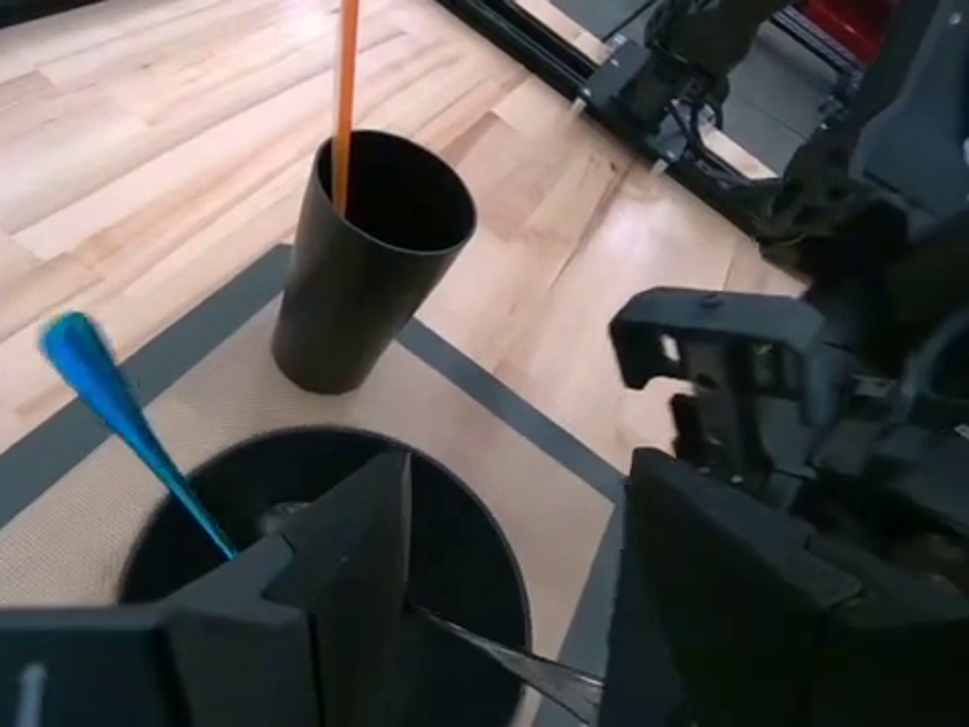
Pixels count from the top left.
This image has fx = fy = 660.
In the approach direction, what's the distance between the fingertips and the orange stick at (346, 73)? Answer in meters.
roughly 0.195 m

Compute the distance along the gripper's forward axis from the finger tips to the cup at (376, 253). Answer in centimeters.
roughly 17.2 cm

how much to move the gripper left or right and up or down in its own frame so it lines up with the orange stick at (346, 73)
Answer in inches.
left by 2.4 in / up by 3.1 in

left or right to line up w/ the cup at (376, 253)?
left

